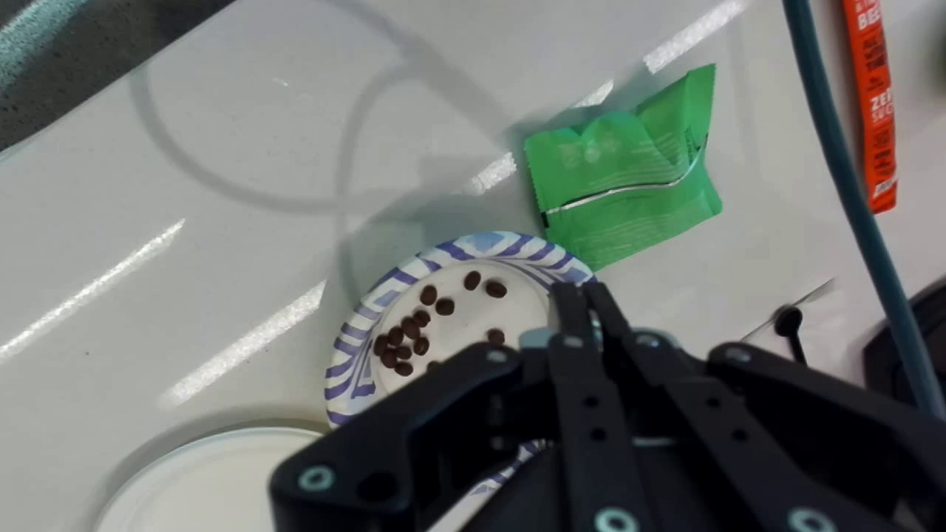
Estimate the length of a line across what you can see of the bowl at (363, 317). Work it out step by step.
True size ≈ 11.8 cm
Endpoints: (331, 360), (572, 255)
Size in the image = √((572 - 331)² + (360 - 255)²) = 263 px
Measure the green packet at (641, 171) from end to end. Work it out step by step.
True size ≈ 8.9 cm
Endpoints: (540, 212), (706, 146)
Size in the image = √((706 - 540)² + (212 - 146)²) = 179 px
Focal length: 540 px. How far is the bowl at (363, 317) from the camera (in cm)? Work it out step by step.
Distance = focal length × true size / size in the image = 540 × 11.8 / 263 = 24.2 cm
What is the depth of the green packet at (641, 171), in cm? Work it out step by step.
Distance = focal length × true size / size in the image = 540 × 8.9 / 179 = 26.8 cm
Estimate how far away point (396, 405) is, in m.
0.10
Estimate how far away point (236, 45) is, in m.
0.22
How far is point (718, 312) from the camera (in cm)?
34.6
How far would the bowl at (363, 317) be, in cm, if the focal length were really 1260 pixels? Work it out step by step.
Distance = focal length × true size / size in the image = 1260 × 11.8 / 263 = 56.5 cm
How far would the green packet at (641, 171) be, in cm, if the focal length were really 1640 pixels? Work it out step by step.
Distance = focal length × true size / size in the image = 1640 × 8.9 / 179 = 81.5 cm
